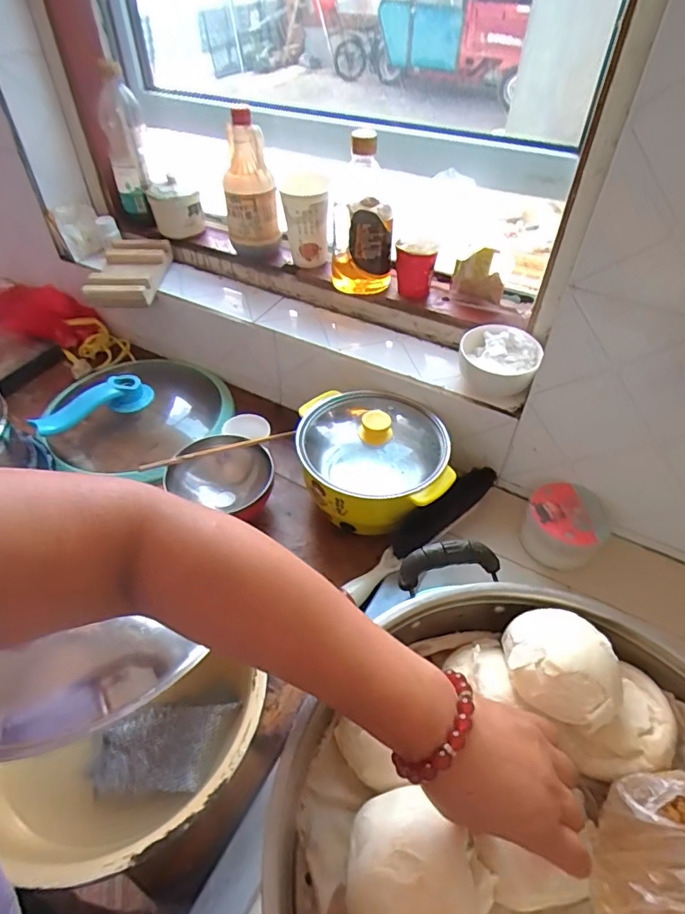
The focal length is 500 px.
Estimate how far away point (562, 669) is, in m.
0.341
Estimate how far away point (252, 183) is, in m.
0.791
